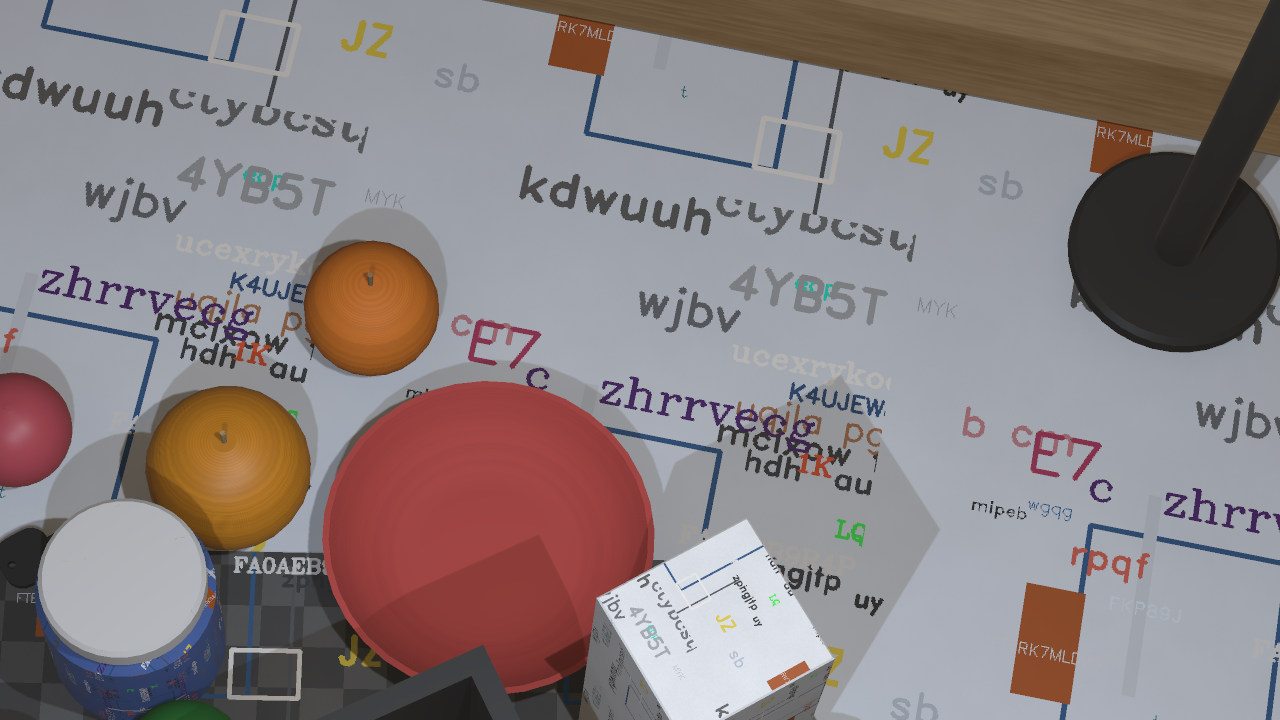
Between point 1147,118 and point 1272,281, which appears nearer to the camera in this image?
point 1272,281

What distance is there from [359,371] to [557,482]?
0.107 metres

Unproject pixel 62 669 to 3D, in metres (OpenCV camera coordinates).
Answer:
(-0.258, 0.138, 1.499)

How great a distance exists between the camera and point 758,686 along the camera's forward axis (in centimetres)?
136.3

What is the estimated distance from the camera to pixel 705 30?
8.032 ft

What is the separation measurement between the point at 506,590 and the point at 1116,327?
0.327 m

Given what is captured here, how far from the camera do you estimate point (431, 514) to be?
1582 millimetres

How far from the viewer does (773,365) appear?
1627 millimetres

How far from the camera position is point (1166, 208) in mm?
1656

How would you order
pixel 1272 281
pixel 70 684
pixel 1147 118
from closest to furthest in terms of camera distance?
pixel 70 684
pixel 1272 281
pixel 1147 118

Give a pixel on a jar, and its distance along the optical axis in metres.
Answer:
(130, 608), 1.456 metres

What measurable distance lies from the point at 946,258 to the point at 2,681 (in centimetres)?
49.9

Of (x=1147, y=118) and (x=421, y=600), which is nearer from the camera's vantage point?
(x=421, y=600)

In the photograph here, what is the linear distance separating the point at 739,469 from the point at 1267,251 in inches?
11.22

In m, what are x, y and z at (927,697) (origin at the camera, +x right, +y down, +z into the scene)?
(0.134, 0.158, 1.568)

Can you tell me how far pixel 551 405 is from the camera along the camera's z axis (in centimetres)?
158.1

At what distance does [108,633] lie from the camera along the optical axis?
1451 millimetres

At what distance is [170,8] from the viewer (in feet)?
5.517
